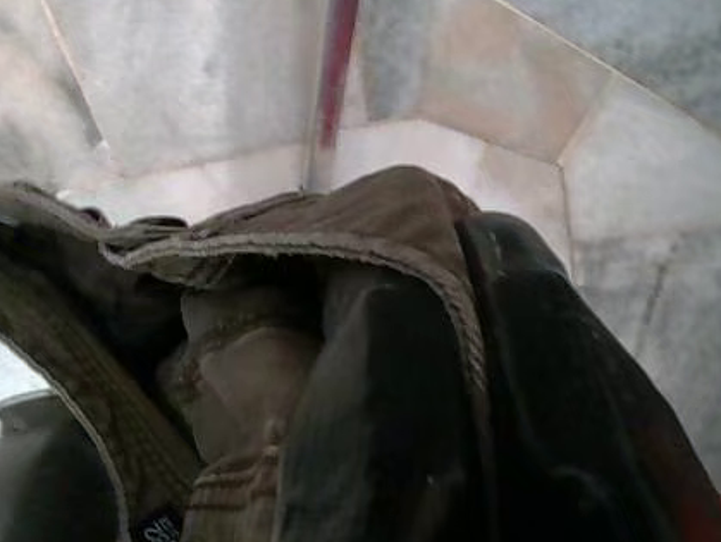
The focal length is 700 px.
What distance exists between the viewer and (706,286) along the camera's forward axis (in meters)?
0.739

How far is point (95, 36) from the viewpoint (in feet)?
1.942

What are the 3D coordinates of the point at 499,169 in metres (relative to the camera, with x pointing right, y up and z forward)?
(0.135, 0.098, 0.677)

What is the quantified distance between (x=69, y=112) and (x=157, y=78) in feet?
0.266

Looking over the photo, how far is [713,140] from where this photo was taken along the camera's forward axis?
727mm

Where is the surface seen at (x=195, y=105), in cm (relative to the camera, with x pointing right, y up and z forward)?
(-14.8, 14.7, 61.1)

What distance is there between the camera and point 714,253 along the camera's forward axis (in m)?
0.738

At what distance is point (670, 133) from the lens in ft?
2.349

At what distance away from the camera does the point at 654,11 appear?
0.702 m

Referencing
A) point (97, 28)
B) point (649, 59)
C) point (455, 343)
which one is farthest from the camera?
point (649, 59)

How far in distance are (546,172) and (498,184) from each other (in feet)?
0.172

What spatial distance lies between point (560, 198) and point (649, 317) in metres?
0.160

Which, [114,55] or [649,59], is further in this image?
[649,59]

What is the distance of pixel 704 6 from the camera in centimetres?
71.4

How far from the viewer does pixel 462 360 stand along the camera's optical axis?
0.207 feet

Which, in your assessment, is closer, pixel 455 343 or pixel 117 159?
pixel 455 343

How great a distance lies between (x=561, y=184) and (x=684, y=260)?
160 mm
